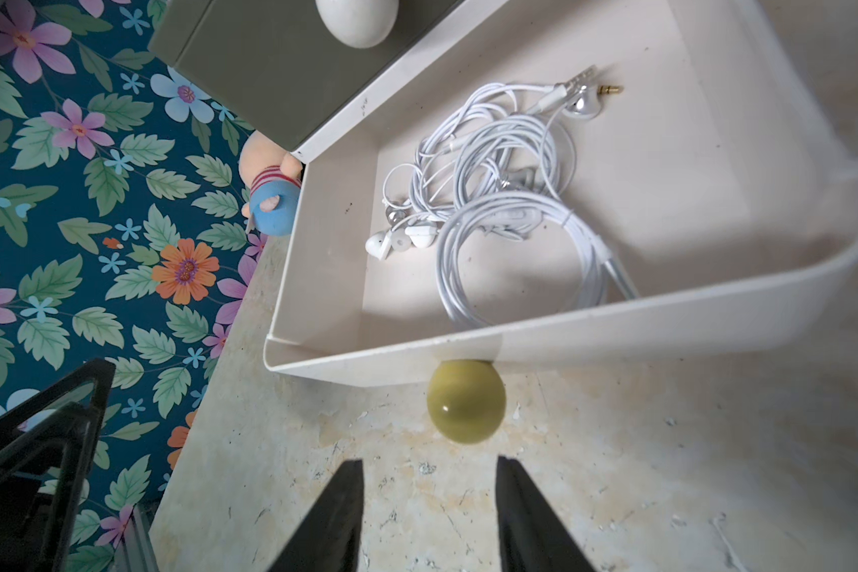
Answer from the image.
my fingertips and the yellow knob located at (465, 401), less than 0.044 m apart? yes
